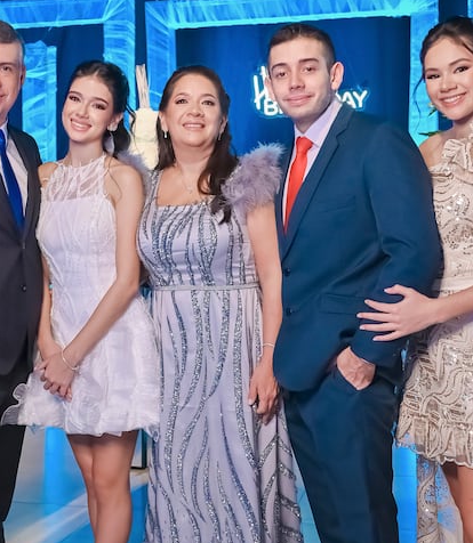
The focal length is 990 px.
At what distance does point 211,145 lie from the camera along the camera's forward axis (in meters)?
2.64

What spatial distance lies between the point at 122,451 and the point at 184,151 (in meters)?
0.84

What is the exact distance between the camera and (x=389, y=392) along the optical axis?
241cm

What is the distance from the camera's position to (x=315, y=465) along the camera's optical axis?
249cm

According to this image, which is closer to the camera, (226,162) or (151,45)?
(226,162)

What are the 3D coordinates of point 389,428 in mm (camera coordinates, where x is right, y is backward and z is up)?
(377, -2452, -388)

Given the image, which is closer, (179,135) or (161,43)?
(179,135)

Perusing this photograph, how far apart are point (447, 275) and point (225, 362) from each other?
0.61m

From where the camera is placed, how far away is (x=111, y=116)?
2.77m

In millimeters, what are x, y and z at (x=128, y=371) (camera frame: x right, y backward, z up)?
(-292, -2664, -270)

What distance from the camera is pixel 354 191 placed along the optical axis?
2343mm

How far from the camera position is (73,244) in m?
2.66

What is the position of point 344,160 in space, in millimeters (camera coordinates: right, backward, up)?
(252, -2372, 259)

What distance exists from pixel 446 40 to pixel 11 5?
608 centimetres

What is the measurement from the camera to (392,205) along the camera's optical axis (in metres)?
2.25

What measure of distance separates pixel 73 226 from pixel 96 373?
40cm

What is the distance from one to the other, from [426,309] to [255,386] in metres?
0.53

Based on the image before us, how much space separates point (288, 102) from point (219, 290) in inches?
19.8

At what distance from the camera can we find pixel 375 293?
2289 millimetres

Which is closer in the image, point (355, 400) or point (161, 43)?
point (355, 400)

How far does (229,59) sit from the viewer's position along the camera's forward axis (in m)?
8.53
